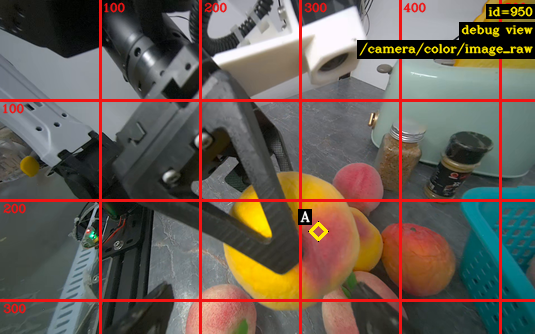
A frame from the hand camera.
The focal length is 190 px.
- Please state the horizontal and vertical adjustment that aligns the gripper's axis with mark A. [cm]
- Right 2.7 cm, up 2.1 cm.
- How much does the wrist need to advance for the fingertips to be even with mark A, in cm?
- 0.5 cm.
